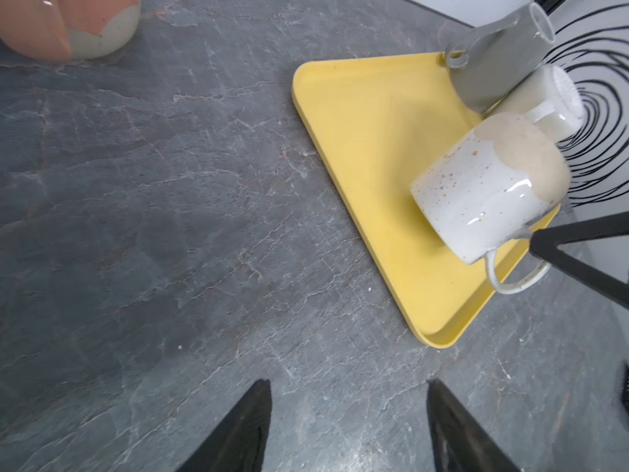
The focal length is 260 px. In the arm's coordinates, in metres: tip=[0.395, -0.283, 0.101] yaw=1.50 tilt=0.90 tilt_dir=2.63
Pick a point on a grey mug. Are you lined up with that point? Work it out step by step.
Grey mug: at (493, 58)
Where the gripper would land if it went straight down: (276, 367)
Offset right in the picture ≈ 0.228 m
Offset up in the picture ≈ 0.325 m
Picture right, in the arm's axes = (cos(yaw), sin(yaw)) = (cos(1.50), sin(1.50)) = (0.071, 0.997)
Picture up, in the arm's axes = (-sin(yaw), cos(yaw)) = (-0.997, 0.071)
Move = offset right × picture right + offset up × picture up = 0.228 × (0.071, 0.997) + 0.325 × (-0.997, 0.071) = (-0.308, 0.250) m
Target = tip + move = (0.395, -0.283) + (-0.308, 0.250) = (0.087, -0.033) m
Length of the move = √((-0.308)² + 0.250²) = 0.397 m
Lined up (within 0.02 m)? 0.397 ≥ 0.02, so no
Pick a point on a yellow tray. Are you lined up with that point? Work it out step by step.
Yellow tray: at (363, 142)
Where the gripper would land if it went straight down: (276, 367)
Offset right in the picture ≈ 0.068 m
Offset up in the picture ≈ 0.187 m
Picture right, in the arm's axes = (cos(yaw), sin(yaw)) = (cos(1.50), sin(1.50)) = (0.071, 0.997)
Picture up, in the arm's axes = (-sin(yaw), cos(yaw)) = (-0.997, 0.071)
Move = offset right × picture right + offset up × picture up = 0.068 × (0.071, 0.997) + 0.187 × (-0.997, 0.071) = (-0.182, 0.081) m
Target = tip + move = (0.395, -0.283) + (-0.182, 0.081) = (0.213, -0.202) m
Length of the move = √((-0.182)² + 0.081²) = 0.199 m
Lined up (within 0.02 m)? 0.199 ≥ 0.02, so no
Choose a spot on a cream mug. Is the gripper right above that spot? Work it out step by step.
Cream mug: at (546, 107)
Where the gripper would land if it went straight down: (276, 367)
Offset right in the picture ≈ 0.277 m
Offset up in the picture ≈ 0.258 m
Picture right, in the arm's axes = (cos(yaw), sin(yaw)) = (cos(1.50), sin(1.50)) = (0.071, 0.997)
Picture up, in the arm's axes = (-sin(yaw), cos(yaw)) = (-0.997, 0.071)
Move = offset right × picture right + offset up × picture up = 0.277 × (0.071, 0.997) + 0.258 × (-0.997, 0.071) = (-0.238, 0.294) m
Target = tip + move = (0.395, -0.283) + (-0.238, 0.294) = (0.157, 0.011) m
Length of the move = √((-0.238)² + 0.294²) = 0.378 m
Lined up (within 0.02 m)? 0.378 ≥ 0.02, so no
